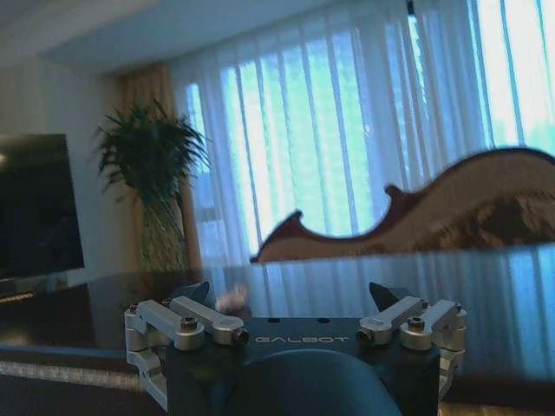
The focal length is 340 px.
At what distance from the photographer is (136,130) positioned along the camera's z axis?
7.036ft

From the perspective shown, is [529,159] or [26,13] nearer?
[529,159]

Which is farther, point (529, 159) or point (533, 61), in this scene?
point (533, 61)

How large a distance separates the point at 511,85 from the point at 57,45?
3021 mm

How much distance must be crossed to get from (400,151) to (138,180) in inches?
70.54

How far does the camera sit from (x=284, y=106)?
2.67 meters

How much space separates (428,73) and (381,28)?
0.47 metres

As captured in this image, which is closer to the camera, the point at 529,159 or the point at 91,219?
the point at 529,159

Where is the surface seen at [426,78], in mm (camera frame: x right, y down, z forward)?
(1045, -908, 2307)

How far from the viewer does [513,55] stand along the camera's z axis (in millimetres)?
2123

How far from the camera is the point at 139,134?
7.014ft

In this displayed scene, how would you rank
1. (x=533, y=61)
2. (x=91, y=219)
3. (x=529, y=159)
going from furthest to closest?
1. (x=91, y=219)
2. (x=533, y=61)
3. (x=529, y=159)

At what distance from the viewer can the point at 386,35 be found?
2.38 metres

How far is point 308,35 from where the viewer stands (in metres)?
2.57

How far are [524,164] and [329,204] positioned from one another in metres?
1.27

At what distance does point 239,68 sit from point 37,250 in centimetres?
200.2

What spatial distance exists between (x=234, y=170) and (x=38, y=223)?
144.0 centimetres

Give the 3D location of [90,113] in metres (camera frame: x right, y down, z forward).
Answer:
(-1.512, -0.802, 2.781)

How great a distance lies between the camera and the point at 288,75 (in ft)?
8.68

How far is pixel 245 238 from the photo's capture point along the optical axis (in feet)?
9.35

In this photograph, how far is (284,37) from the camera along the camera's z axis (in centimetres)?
263.7

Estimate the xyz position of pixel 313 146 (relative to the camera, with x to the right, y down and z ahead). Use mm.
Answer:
(304, -489, 2597)

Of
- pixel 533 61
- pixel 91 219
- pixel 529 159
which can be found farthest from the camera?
pixel 91 219
